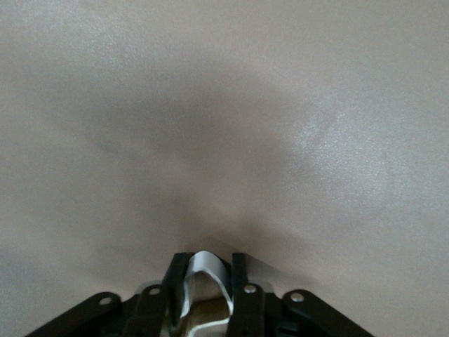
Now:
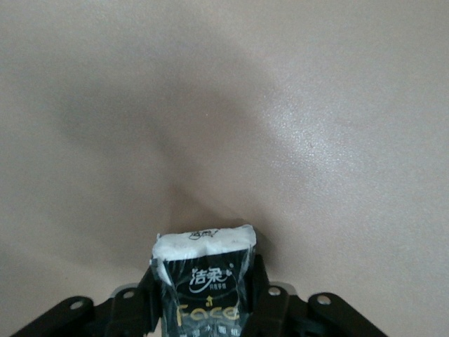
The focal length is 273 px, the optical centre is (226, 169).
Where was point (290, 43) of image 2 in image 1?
[272, 175]
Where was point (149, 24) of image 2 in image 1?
[148, 183]
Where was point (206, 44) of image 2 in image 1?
[199, 190]
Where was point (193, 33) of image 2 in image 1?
[186, 183]
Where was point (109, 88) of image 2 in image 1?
[127, 239]
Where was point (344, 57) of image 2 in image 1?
[324, 177]
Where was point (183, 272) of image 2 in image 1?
out of view
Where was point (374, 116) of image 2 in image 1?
[366, 222]
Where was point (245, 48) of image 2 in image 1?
[233, 187]
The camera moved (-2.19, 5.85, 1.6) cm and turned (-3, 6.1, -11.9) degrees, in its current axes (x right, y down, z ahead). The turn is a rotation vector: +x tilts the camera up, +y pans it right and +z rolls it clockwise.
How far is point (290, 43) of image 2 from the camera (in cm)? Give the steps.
Match in image 1: (272, 175)
Lens distortion: small
Without the rotation = (272, 175) rotated by (3, -6.1, 11.9) degrees = (242, 167)
Disparity in y = 167 - 43 = 124 px
Pixels from centre = 167 - 169 = -2 px
Depth = (focal length * move down - pixels from centre * move ahead) / disparity = (273 * 5.85 - (-2) * 1.6) / 124 = (1597.05 - (-3.2)) / 124 = 1600.25 / 124 = 12.9 cm
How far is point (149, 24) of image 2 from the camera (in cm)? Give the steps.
Match in image 1: (148, 183)
Lens distortion: small
Without the rotation = (148, 183) rotated by (3, -6.1, 11.9) degrees = (116, 149)
Disparity in y = 149 - 24 = 125 px
Pixels from centre = 149 - 169 = -20 px
Depth = (focal length * move down - pixels from centre * move ahead) / disparity = (273 * 5.85 - (-20) * 1.6) / 125 = (1597.05 - (-32)) / 125 = 1629.05 / 125 = 13.0 cm
